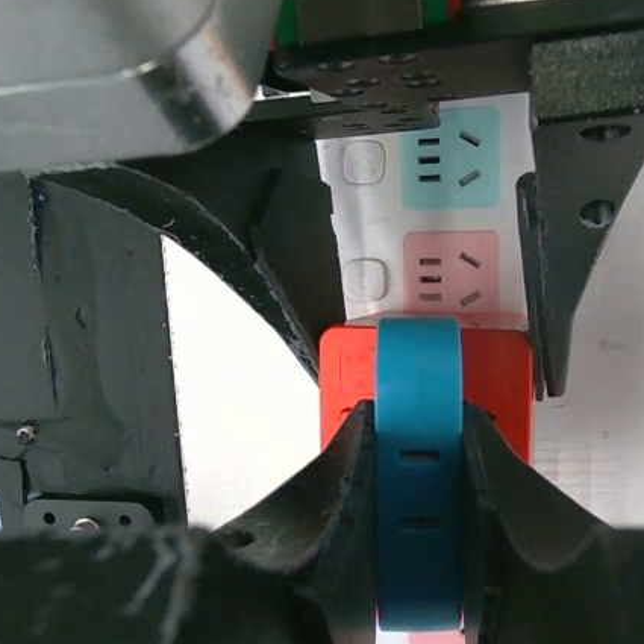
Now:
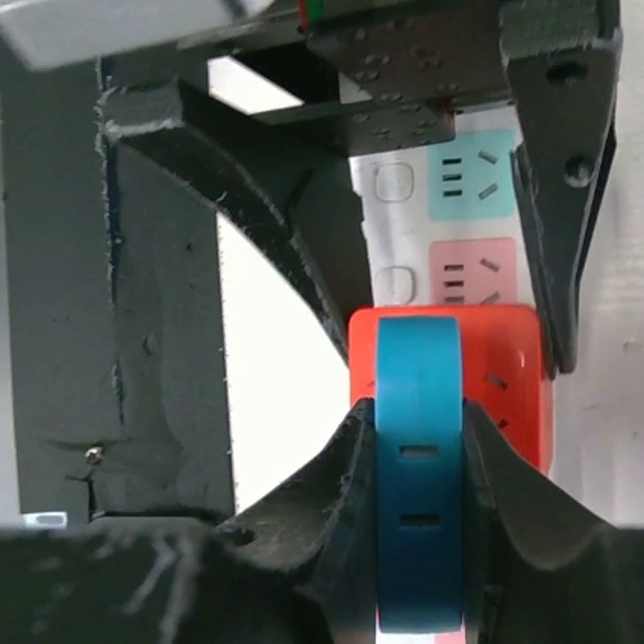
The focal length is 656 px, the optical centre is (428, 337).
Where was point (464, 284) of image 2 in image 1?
[441, 280]
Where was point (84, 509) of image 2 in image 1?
[17, 490]
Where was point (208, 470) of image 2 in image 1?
[154, 452]
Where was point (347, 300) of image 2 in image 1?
[317, 319]
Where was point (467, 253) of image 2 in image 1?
[445, 246]
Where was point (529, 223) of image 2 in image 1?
[532, 259]
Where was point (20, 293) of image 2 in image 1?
out of view
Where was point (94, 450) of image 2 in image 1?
[26, 429]
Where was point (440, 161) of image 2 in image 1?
[415, 141]
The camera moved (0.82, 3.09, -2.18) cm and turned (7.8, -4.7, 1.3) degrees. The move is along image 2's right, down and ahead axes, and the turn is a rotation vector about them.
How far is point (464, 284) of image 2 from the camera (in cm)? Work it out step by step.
Match in image 1: (441, 280)
Lens distortion: small
With the camera's turn undone = (441, 280) rotated by (-7.8, 4.7, -1.3) degrees = (495, 369)
Disparity in y = 369 - 284 = 85 px
Pixels from centre = 369 - 337 = 32 px
Depth = (focal length · move down - pixels from centre · move ahead) / disparity = (656 · 3.09 - 32 · (-2.18)) / 85 = (2027.04 - (-69.76)) / 85 = 2096.8 / 85 = 24.7 cm
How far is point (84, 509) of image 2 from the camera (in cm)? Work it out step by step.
Match in image 1: (17, 490)
Lens distortion: small
With the camera's turn undone = (17, 490) rotated by (-7.8, 4.7, -1.3) degrees = (78, 587)
Disparity in y = 587 - 509 = 78 px
Pixels from centre = 587 - 337 = 250 px
Depth = (focal length · move down - pixels from centre · move ahead) / disparity = (656 · 3.09 - 250 · (-2.18)) / 78 = (2027.04 - (-545)) / 78 = 2572.04 / 78 = 33.0 cm
